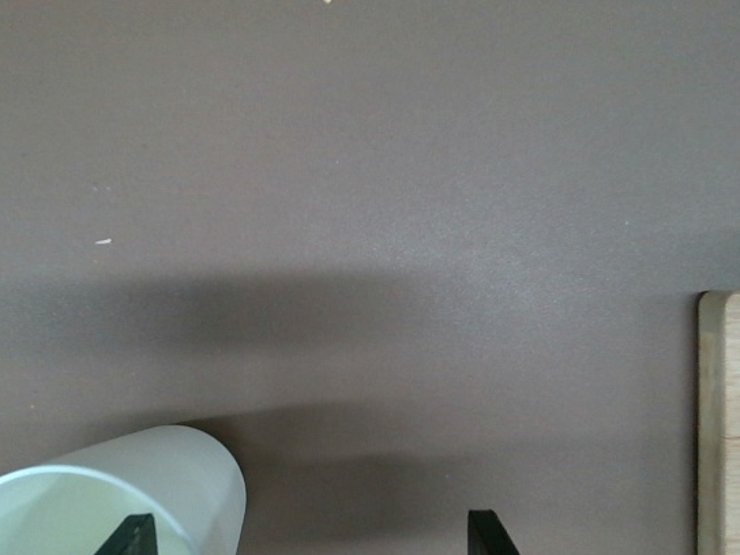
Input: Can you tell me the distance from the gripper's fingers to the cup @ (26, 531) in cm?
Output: 8.8 cm from the fingertips.
